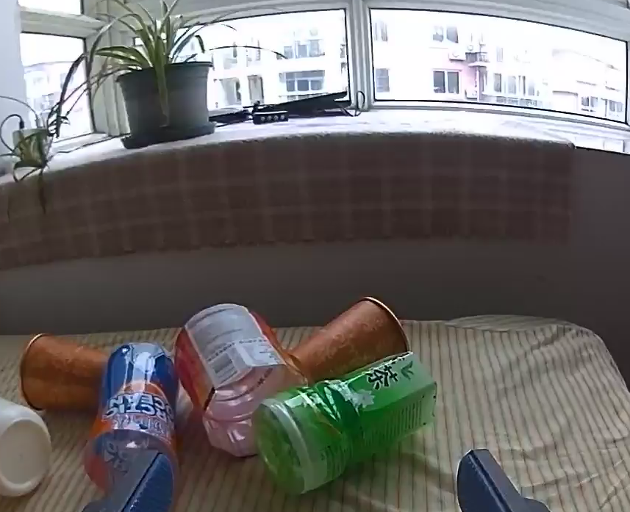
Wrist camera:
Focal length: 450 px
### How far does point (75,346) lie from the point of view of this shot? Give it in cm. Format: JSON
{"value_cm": 36}

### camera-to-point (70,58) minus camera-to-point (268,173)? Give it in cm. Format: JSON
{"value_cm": 51}

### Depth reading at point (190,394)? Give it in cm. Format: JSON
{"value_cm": 31}

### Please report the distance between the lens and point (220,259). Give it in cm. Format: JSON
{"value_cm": 57}

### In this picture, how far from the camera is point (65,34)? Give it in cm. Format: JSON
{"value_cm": 99}

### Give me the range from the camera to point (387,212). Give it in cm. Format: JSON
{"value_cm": 54}

